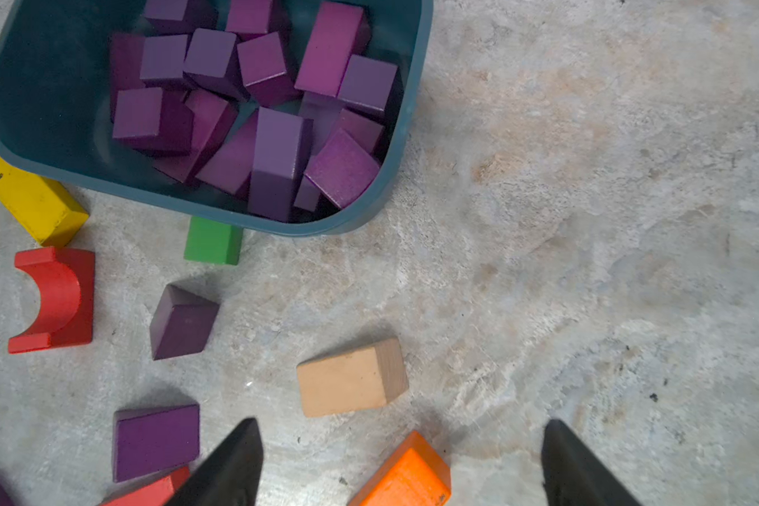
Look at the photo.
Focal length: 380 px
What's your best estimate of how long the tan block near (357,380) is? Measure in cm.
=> I'd put the tan block near (357,380) at 6.4 centimetres.
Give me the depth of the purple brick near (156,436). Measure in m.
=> It's roughly 0.224 metres from the lens.
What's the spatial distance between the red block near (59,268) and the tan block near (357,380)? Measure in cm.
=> I get 20.4 centimetres.
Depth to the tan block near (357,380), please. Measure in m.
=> Roughly 0.211 metres from the viewpoint.
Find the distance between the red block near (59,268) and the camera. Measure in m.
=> About 0.241 metres.
